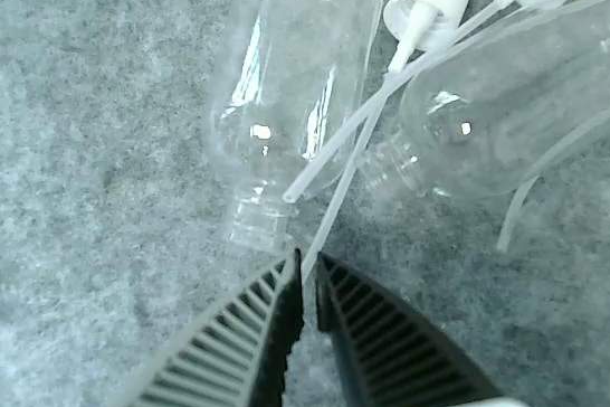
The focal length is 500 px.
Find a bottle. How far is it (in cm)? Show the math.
Location: (286, 84)
Edges: (216, 69), (359, 102)
Size in the image = √((359 − 216)² + (102 − 69)²) = 147 px
Physical size ≈ 5.2 cm
Depth = focal length × physical size / size in the image = 500 × 5.2 / 147 = 17.7 cm
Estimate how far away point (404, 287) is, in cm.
15.3
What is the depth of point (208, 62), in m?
0.178
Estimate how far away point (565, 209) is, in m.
0.157
